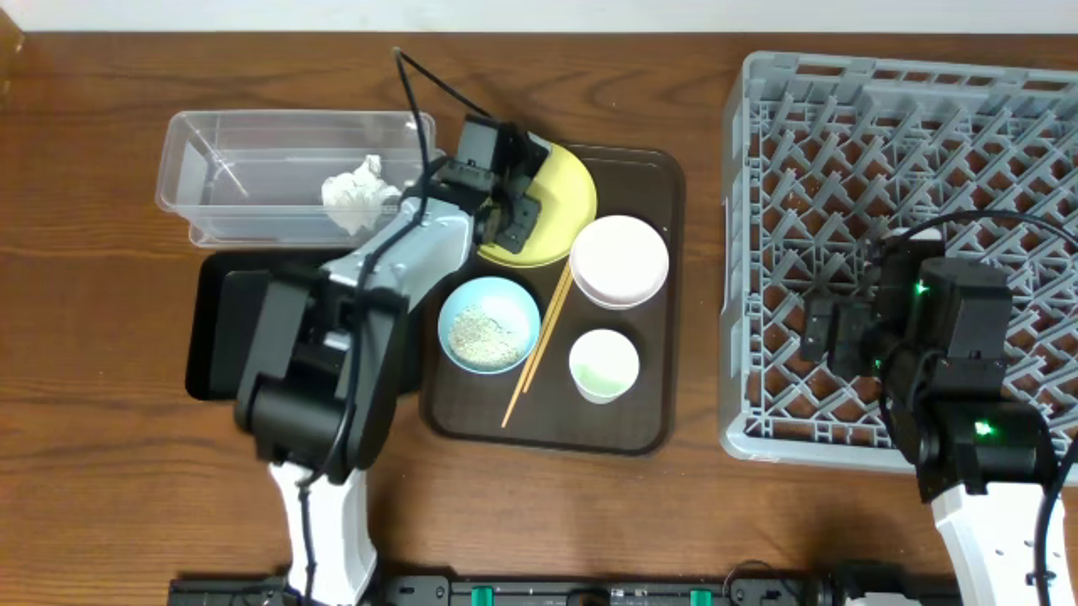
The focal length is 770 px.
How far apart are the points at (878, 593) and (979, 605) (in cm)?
20.9
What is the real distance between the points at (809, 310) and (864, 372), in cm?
7.3
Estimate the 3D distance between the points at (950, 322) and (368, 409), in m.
0.401
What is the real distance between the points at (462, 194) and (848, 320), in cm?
35.7
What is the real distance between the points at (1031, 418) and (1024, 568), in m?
0.100
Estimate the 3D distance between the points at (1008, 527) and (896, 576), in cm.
25.1
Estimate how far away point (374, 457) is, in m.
0.551
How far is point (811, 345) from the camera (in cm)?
69.9
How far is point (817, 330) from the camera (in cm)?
68.6
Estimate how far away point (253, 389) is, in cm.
51.5
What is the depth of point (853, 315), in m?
0.657
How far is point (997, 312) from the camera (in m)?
0.519
